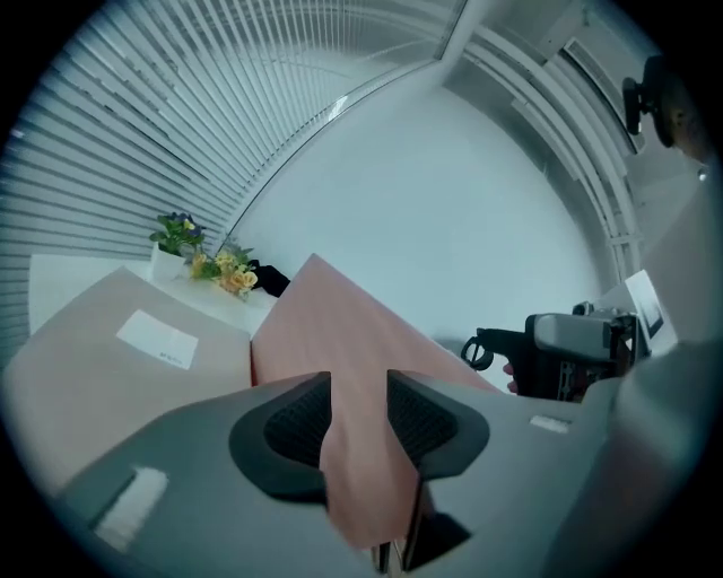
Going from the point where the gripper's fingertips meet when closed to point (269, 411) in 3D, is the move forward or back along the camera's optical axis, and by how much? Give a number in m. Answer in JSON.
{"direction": "back", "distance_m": 0.051}

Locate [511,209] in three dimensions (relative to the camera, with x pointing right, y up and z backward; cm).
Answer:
(95.5, 49.5, -82.6)

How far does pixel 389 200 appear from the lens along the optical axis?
77.6cm

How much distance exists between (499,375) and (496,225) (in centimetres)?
94.8

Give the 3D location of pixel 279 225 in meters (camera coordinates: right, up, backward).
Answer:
(-0.388, 0.289, -0.728)

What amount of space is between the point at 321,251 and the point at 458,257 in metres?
0.690

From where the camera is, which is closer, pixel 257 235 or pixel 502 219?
pixel 257 235

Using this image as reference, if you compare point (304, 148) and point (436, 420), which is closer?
point (436, 420)

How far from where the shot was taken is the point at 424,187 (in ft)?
2.573

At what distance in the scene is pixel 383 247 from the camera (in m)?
0.783

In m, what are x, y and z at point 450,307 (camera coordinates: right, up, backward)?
(0.457, -0.110, -0.821)

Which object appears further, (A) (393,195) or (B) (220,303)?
(A) (393,195)

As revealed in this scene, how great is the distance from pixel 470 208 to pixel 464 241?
8.00 inches

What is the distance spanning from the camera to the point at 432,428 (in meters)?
0.066

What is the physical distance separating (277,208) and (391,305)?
2.153 feet

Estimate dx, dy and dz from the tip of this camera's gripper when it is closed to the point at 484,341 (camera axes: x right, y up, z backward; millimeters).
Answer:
(128, -8, -52)

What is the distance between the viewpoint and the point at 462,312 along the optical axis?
2.714 feet

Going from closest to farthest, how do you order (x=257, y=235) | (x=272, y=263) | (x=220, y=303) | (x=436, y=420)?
(x=436, y=420), (x=220, y=303), (x=257, y=235), (x=272, y=263)

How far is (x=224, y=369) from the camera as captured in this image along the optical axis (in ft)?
0.535

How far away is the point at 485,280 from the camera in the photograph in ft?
2.717

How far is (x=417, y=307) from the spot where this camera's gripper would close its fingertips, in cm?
74.9

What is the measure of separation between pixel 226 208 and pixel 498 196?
1373 millimetres

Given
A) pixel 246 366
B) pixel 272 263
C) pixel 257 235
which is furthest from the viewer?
pixel 272 263

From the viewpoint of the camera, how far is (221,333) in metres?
0.210

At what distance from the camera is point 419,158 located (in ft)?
2.548

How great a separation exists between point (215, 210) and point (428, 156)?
1.031 meters

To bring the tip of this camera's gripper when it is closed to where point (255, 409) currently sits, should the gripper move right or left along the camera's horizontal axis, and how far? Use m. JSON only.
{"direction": "left", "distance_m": 0.055}
